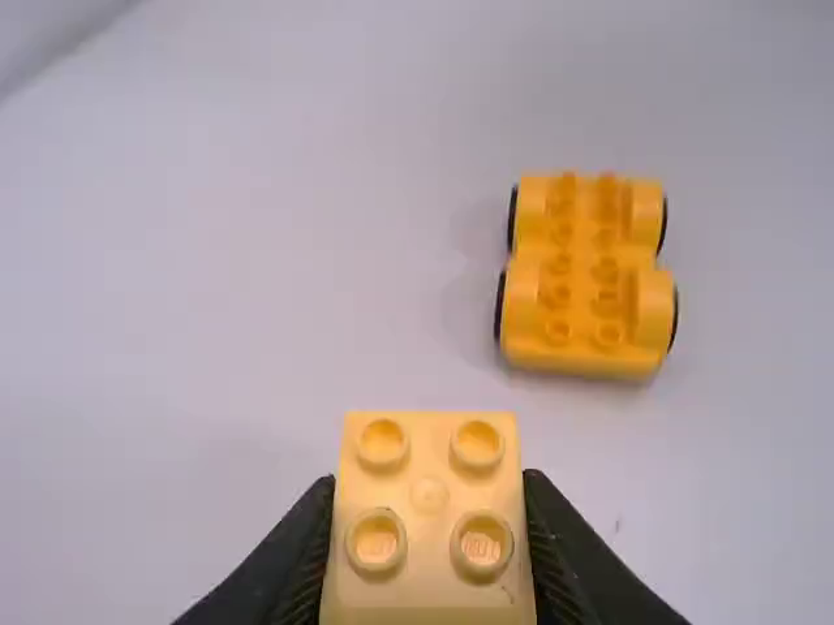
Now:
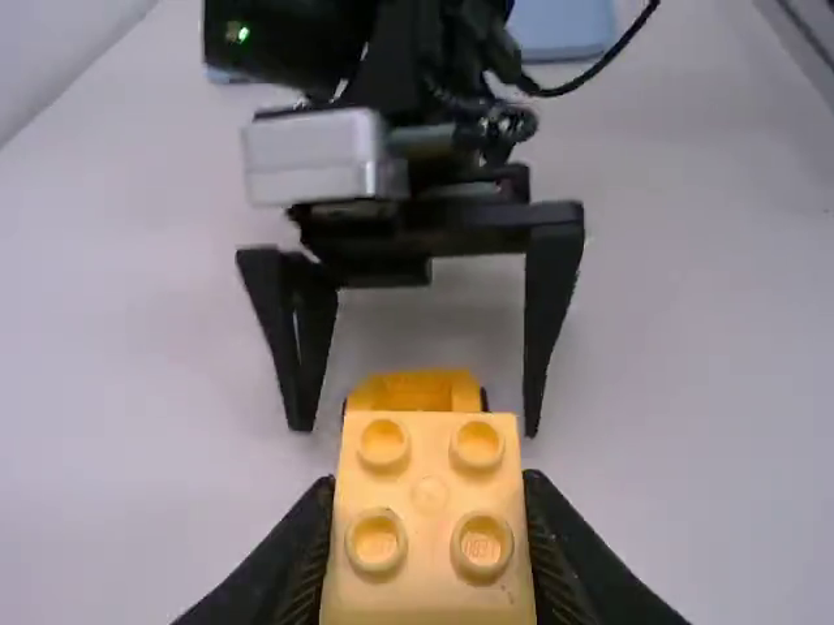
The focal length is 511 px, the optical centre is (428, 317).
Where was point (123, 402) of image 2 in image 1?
[270, 174]
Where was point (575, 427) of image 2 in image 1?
[744, 252]
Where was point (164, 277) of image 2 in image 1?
[314, 83]
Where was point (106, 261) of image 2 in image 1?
[256, 64]
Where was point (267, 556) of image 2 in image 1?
on the gripper
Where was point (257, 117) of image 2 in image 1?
moved
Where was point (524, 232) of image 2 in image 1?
moved
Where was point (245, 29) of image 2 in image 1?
out of view
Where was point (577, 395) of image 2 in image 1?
[748, 226]
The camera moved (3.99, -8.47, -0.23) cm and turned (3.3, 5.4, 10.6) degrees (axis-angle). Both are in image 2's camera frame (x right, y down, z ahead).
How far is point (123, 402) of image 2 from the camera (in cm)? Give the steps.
Match in image 1: (270, 174)
Lens distortion: small
Without the rotation = (270, 174) rotated by (-3.3, -5.4, -10.6) degrees = (196, 237)
Shift in y = 237 - 402 = -165 px
Pixels from centre = 237 - 317 = -80 px
Depth = (focal length × move down - pixels from centre × move ahead) / shift = (511 × (-8.47) - (-80) × (-0.23)) / (-165) = (-4328.17 - 18.4) / (-165) = -4346.57 / (-165) = 26.3 cm
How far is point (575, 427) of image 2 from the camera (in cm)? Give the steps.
Match in image 1: (744, 252)
Lens distortion: small
Without the rotation = (744, 252) rotated by (-3.3, -5.4, -10.6) degrees = (665, 235)
Shift in y = 235 - 427 = -192 px
Pixels from centre = 235 - 317 = -82 px
Depth = (focal length × move down - pixels from centre × move ahead) / shift = (511 × (-8.47) - (-82) × (-0.23)) / (-192) = (-4328.17 - 18.86) / (-192) = -4347.03 / (-192) = 22.6 cm
